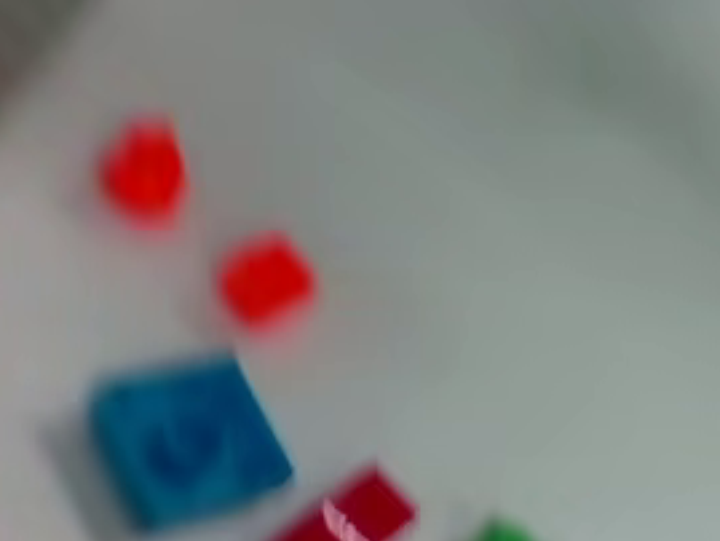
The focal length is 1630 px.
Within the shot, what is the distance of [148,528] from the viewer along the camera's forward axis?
0.319 metres

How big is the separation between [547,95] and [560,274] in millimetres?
67

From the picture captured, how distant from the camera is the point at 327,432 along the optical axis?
1.170 feet

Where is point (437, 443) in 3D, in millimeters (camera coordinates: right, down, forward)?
(17, 39, 368)

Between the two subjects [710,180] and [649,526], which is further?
[710,180]

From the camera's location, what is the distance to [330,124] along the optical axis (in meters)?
0.418

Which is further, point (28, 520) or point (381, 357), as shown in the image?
point (381, 357)

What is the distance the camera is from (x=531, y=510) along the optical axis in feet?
1.206

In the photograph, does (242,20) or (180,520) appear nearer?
(180,520)

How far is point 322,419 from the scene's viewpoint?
0.358 meters

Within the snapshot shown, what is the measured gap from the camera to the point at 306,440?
0.353 metres

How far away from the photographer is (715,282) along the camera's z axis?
446mm

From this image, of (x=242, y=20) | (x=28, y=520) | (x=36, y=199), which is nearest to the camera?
(x=28, y=520)

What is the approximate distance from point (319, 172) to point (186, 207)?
0.135ft

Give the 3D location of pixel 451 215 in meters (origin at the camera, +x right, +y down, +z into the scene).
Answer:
(0.023, -0.014, 0.417)

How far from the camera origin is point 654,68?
0.496m

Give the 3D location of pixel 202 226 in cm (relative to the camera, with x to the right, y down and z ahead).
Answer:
(-3.6, -1.0, 37.8)

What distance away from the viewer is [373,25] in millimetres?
450

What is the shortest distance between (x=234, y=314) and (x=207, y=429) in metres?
0.040

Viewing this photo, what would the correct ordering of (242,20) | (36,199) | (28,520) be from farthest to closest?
(242,20) → (36,199) → (28,520)

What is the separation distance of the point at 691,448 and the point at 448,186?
0.302 ft

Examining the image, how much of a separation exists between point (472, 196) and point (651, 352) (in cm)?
6.2

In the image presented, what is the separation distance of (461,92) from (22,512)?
0.189 metres
